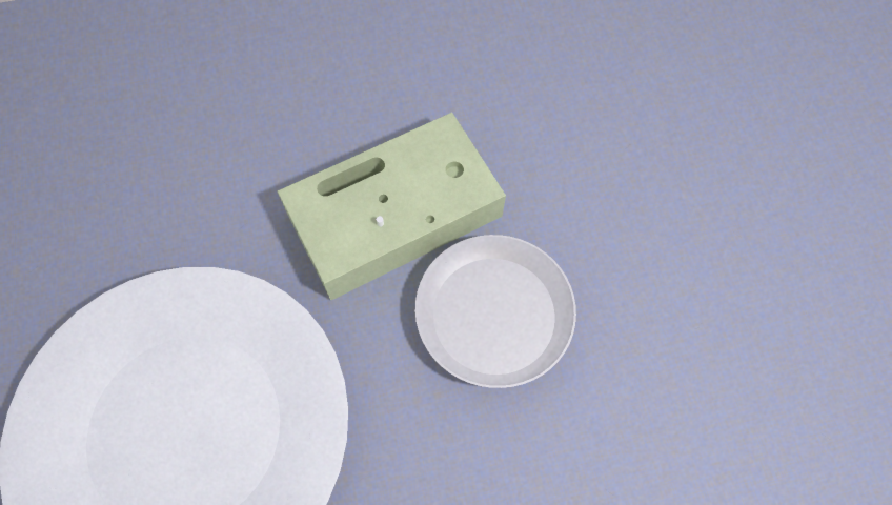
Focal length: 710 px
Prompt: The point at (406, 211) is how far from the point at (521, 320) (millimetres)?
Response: 112

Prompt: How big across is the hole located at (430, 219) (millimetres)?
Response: 6

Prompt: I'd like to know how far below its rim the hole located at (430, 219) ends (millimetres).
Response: 5

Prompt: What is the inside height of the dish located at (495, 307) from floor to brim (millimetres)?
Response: 15

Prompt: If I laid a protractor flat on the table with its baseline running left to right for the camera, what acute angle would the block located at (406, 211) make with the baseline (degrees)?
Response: 28

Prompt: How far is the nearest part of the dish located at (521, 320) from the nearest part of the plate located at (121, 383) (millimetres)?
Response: 58

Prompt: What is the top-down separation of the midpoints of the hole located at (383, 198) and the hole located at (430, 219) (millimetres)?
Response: 38

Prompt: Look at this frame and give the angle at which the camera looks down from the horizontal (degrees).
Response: 67

